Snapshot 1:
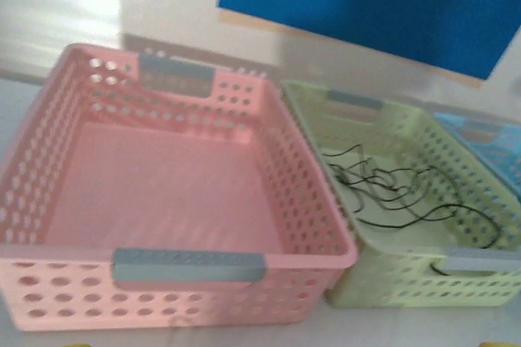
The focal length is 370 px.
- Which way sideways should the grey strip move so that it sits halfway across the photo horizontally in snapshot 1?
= right
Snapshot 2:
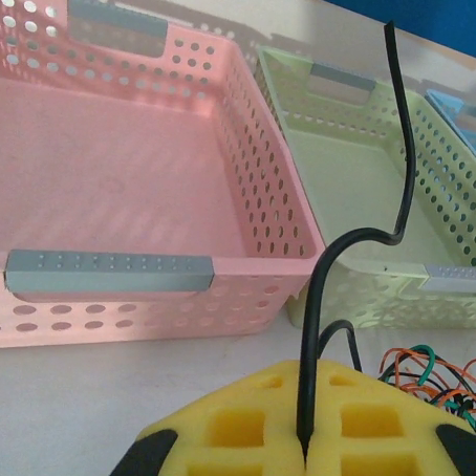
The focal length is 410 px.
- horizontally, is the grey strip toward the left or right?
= left
